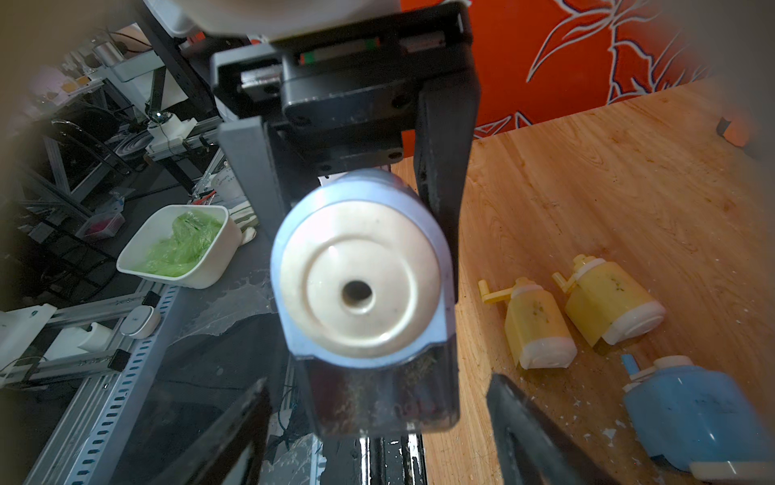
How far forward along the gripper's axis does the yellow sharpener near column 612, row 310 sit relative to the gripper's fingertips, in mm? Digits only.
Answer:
151
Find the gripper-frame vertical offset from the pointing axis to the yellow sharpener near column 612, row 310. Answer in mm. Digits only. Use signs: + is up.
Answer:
-95
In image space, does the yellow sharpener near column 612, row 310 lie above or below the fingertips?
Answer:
Above.
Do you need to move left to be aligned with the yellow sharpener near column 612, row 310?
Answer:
Nope.
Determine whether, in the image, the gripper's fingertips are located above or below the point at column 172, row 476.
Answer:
Above.
